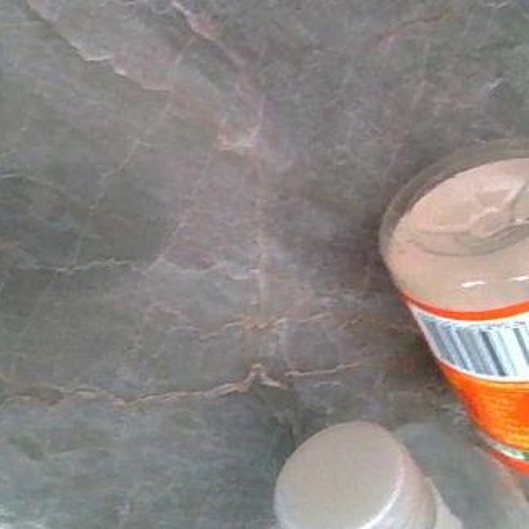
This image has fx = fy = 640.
Question: With the camera turned upside down around its lens axis, which side of the white-capped bottle at (353, 506) would the orange-labelled bottle at (518, 351) be on, right or left?
Options: left | right
Answer: left

Question: Where should a robot be, left or right of the white-capped bottle at (353, 506), to pull it away from the side edge of the picture it's nearest?
Options: left | right
Answer: left

Question: If the items were listed from top to bottom as they appear in the image, would the white-capped bottle at (353, 506) come after the orange-labelled bottle at (518, 351)?
Options: no | yes
Answer: yes

